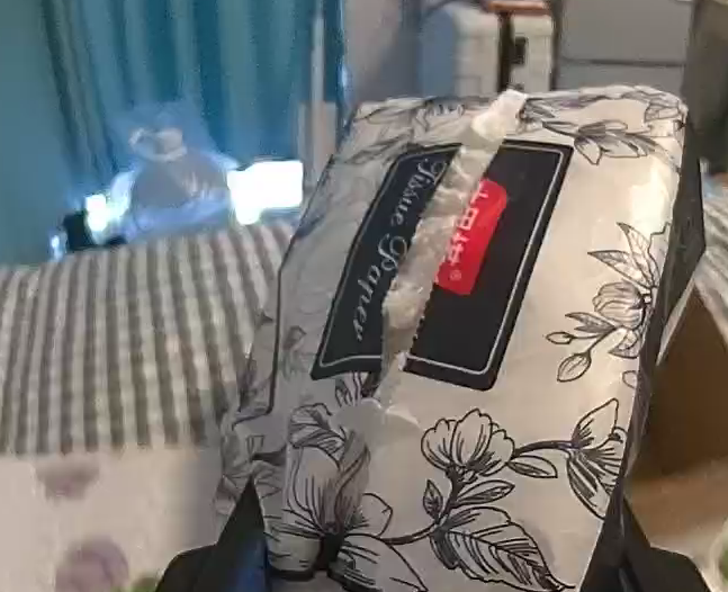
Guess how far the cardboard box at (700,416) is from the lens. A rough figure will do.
approximately 35 centimetres
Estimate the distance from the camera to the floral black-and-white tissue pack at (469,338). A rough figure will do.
approximately 10 centimetres
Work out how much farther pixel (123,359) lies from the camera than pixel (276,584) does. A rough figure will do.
approximately 40 centimetres
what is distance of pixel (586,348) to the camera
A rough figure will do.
approximately 9 centimetres
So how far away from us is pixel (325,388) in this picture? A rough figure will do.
approximately 11 centimetres
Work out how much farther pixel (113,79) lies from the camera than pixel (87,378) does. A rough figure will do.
approximately 154 centimetres
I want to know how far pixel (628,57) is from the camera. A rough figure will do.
approximately 170 centimetres
